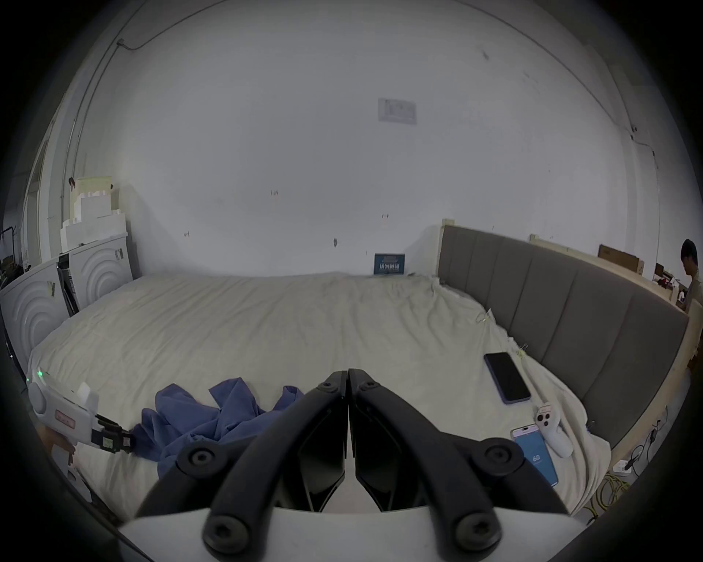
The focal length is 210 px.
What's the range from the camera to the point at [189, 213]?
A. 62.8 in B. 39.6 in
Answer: B.
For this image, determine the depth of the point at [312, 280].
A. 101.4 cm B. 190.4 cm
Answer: A.
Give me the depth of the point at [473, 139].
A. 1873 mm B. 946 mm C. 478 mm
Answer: B.
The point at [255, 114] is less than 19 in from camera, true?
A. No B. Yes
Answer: A.
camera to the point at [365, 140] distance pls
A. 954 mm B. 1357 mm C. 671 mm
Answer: A.
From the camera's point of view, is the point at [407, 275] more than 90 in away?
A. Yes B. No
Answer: B.
